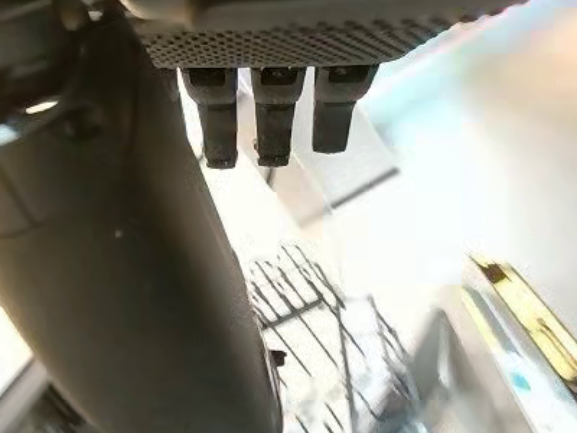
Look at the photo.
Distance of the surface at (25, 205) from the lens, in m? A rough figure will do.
0.05 meters.
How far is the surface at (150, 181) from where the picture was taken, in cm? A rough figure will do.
6 centimeters.
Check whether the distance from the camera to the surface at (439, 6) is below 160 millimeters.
Yes.
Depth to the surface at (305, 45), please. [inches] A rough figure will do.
3 inches.
